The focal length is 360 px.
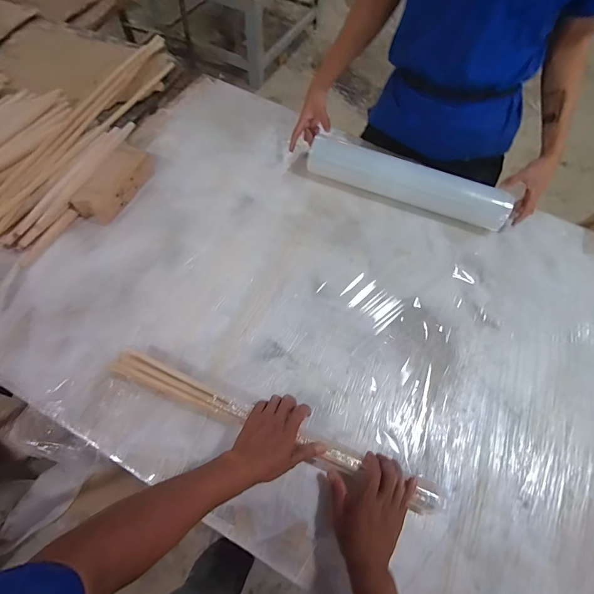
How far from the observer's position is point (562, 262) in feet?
2.839

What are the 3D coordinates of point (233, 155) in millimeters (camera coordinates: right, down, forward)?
(-177, -393, 989)

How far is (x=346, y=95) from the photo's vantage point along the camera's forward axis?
248.3cm

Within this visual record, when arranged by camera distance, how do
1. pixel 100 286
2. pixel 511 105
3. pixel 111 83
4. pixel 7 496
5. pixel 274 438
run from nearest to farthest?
pixel 274 438
pixel 100 286
pixel 511 105
pixel 111 83
pixel 7 496

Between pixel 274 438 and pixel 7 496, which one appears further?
pixel 7 496

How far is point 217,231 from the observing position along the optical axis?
85.6 cm

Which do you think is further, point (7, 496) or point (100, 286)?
point (7, 496)

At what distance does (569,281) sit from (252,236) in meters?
0.760

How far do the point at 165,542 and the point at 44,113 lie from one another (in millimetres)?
1001

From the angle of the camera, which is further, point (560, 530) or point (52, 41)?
point (52, 41)

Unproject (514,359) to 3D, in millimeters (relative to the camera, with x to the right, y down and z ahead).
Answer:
(454, 130, 740)

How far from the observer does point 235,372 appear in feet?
2.304

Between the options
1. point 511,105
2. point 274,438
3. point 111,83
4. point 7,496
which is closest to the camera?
point 274,438

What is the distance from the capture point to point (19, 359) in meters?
0.691

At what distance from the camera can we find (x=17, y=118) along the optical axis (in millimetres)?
876

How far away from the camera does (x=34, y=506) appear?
1.192 m

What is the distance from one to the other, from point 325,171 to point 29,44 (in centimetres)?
99.3

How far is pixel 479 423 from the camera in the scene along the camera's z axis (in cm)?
67.4

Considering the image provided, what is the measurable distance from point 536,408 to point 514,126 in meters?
0.656

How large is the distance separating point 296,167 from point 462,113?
0.423 meters

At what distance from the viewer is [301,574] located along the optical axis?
56.4 cm

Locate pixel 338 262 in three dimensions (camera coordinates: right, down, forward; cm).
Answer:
(9.4, -7.8, 81.5)

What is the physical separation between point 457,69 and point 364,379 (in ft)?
2.312
